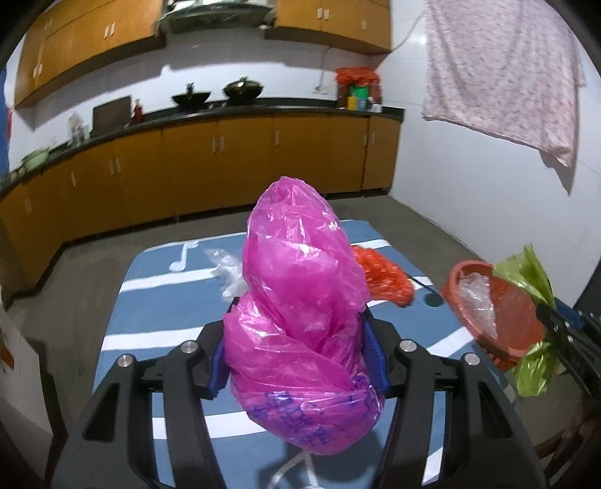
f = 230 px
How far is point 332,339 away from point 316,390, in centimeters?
2.2 centimeters
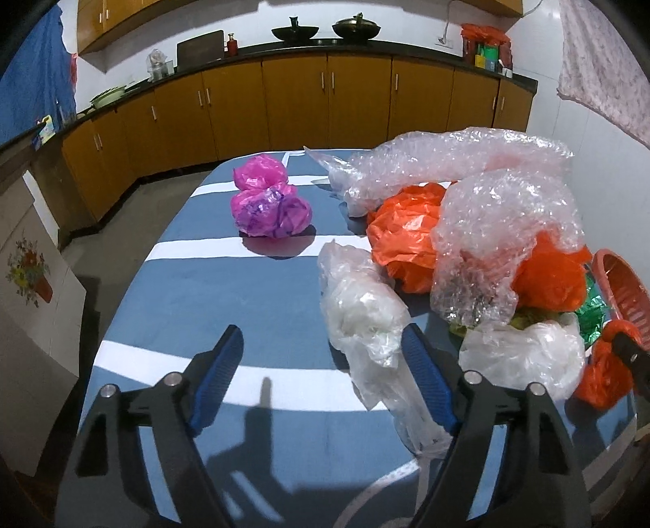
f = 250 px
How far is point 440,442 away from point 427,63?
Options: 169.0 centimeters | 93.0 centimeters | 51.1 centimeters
169.0 centimeters
